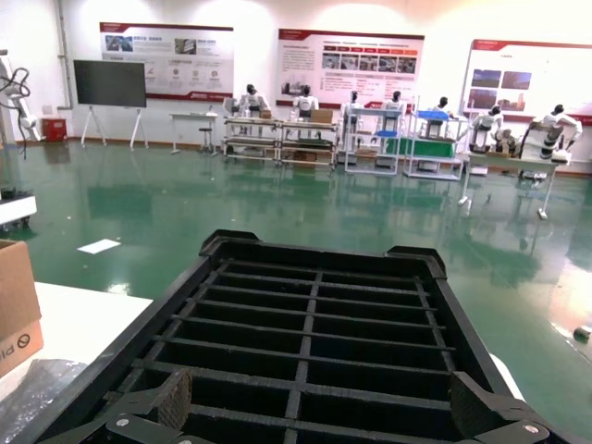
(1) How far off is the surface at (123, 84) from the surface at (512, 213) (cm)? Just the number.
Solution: 606.4
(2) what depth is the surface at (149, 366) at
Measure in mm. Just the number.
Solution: 316
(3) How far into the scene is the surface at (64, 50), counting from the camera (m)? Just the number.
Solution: 6.230
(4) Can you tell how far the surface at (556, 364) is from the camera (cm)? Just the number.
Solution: 172.2
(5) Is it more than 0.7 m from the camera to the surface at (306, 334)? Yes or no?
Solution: no
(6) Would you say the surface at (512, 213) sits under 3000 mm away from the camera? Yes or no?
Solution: no
